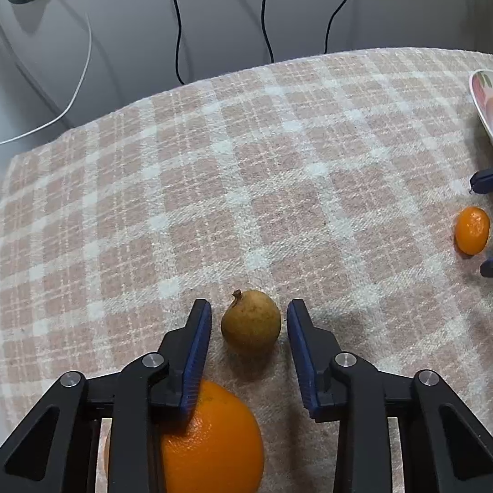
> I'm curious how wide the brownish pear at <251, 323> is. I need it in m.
0.026m
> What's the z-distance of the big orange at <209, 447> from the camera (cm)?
7.0cm
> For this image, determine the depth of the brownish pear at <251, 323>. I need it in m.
0.113m
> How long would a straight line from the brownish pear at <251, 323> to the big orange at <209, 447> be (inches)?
2.1in
